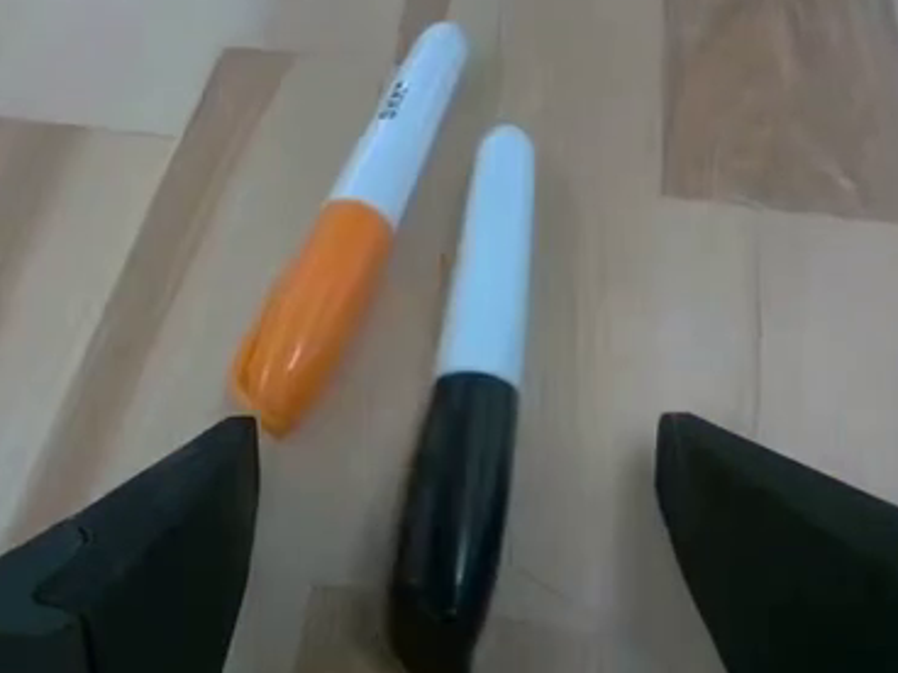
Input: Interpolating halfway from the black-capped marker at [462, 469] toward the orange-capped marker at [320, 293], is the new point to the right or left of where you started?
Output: left
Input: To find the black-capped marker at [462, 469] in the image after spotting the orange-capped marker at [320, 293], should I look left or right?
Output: right
